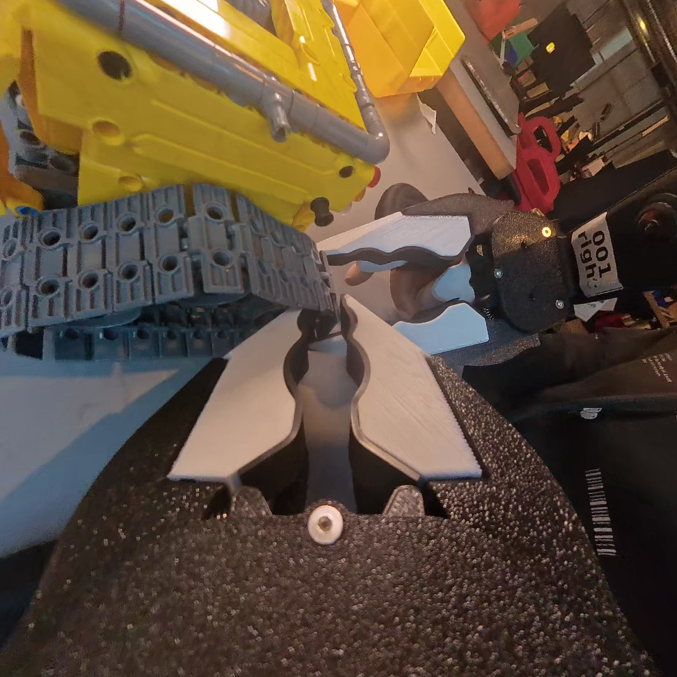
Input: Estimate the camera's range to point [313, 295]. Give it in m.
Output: 0.123 metres.
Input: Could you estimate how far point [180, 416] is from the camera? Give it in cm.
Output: 7.6 centimetres.
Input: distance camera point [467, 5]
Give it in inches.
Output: 94.2 inches.
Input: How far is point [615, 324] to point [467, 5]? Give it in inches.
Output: 113.7 inches.
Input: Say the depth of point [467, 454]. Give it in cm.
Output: 6.9 centimetres.
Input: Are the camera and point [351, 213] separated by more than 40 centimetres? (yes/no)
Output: No.
